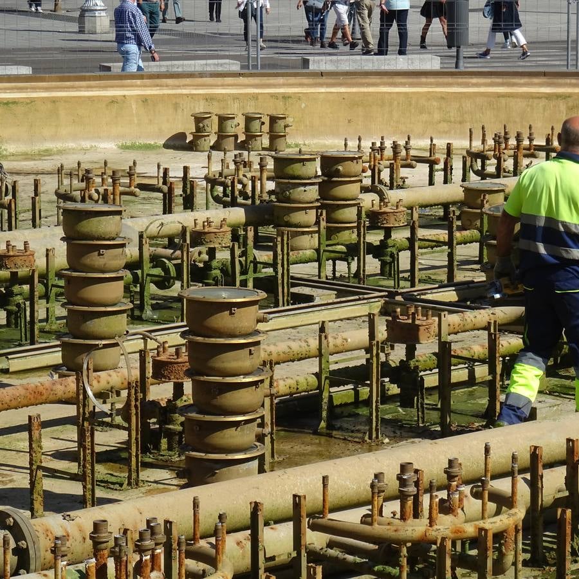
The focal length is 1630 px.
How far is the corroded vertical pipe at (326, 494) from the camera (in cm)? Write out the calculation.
Edges: (325, 475), (325, 518)
Physical span ≈ 20.6 cm
Span in the image = 518 − 475 = 43 px
Distance from the camera = focal length × physical span ÷ span in the image = 1630 × 20.6 ÷ 43 = 780.9 cm
